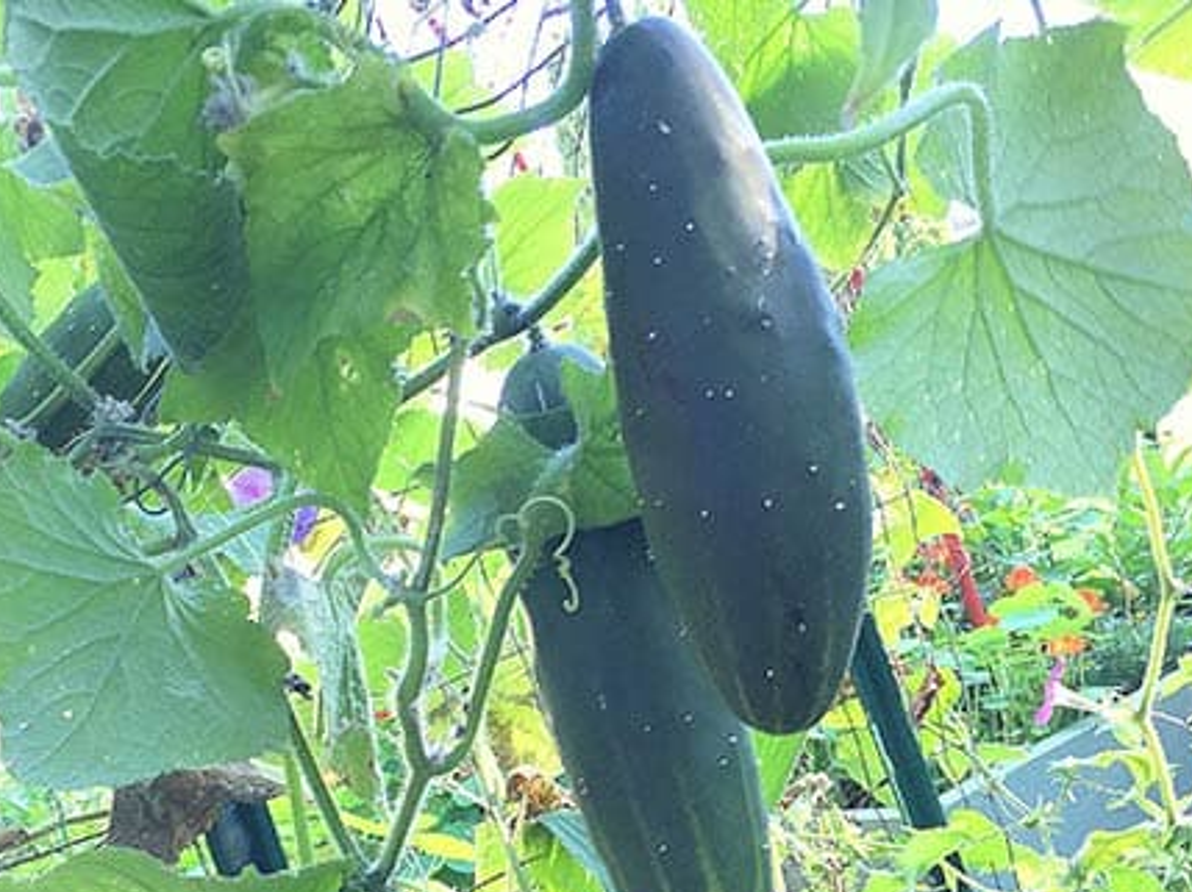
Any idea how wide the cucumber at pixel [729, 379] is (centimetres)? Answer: around 5.7cm
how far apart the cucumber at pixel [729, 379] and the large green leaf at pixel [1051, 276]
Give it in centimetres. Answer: around 18.7cm
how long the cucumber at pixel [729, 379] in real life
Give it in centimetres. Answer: around 17.9cm
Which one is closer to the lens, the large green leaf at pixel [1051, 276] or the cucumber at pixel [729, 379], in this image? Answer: the cucumber
